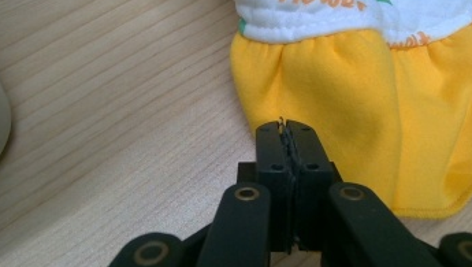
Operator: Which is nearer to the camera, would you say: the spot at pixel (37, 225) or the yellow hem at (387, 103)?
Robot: The yellow hem at (387, 103)
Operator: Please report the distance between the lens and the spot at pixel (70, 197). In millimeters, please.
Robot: Approx. 113 millimeters
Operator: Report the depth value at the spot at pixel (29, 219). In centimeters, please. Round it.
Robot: Approx. 11 centimeters
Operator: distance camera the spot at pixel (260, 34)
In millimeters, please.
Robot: Approx. 100 millimeters
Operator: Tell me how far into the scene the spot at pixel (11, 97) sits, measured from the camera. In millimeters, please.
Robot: Approx. 129 millimeters
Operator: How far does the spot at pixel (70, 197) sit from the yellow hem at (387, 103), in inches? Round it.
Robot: Approx. 5 inches
